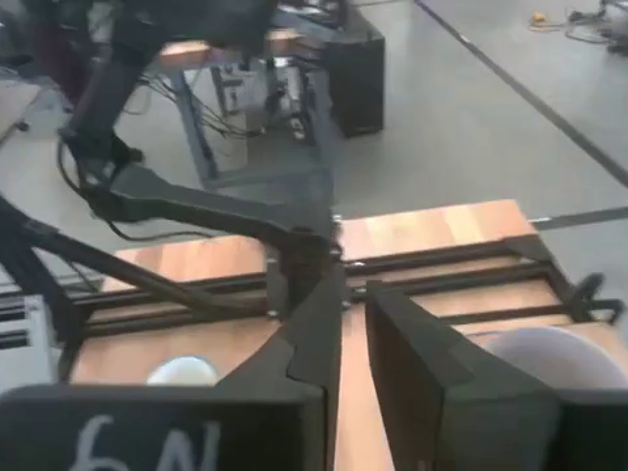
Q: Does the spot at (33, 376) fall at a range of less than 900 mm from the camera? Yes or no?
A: Yes
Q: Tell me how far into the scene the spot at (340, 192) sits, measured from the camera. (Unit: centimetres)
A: 213.4 cm
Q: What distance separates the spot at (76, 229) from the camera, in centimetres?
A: 208.5 cm
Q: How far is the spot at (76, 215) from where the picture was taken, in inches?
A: 85.9 in
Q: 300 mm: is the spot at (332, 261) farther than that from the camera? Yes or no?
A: Yes
